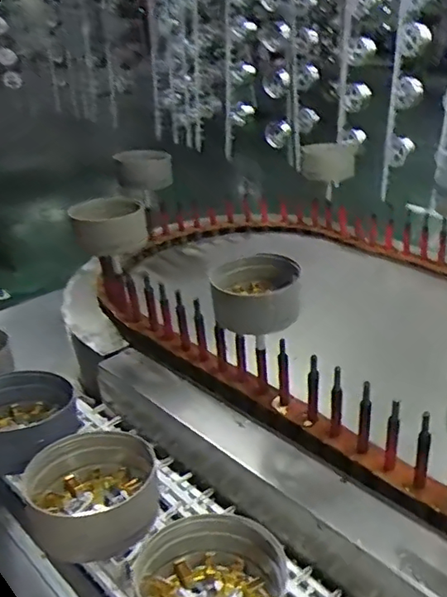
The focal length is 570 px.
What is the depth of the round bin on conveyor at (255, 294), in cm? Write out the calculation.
Edges: (211, 294), (299, 294)
Actual span ≈ 13.7 cm
Span in pixels = 299 − 211 = 88 px
Distance = focal length × actual span / span in pixels = 570 × 13.7 / 88 = 88.7 cm
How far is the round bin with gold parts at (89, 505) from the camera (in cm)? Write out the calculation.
Edges: (21, 494), (159, 494)
Actual span ≈ 15.2 cm
Span in pixels = 159 − 21 = 138 px
Distance = focal length × actual span / span in pixels = 570 × 15.2 / 138 = 62.8 cm
